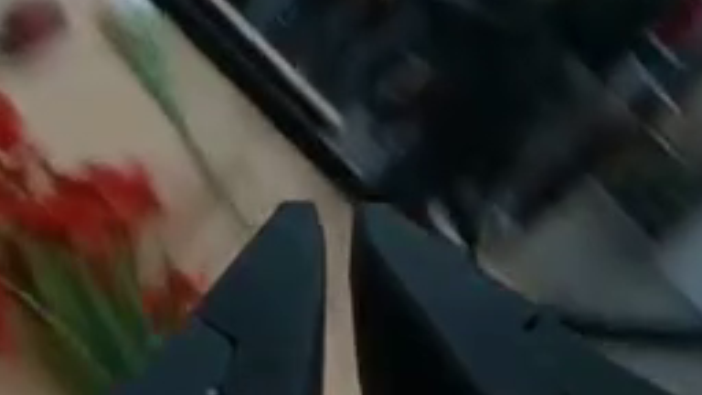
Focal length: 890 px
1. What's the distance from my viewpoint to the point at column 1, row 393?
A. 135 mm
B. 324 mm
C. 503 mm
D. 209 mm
B
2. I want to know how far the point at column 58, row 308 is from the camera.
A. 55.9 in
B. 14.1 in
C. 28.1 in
B
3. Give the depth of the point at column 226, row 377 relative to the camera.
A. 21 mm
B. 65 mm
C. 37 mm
B
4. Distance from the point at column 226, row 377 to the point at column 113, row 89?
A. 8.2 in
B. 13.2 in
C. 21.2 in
C
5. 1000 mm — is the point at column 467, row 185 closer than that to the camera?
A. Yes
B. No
A
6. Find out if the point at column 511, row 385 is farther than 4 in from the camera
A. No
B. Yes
A
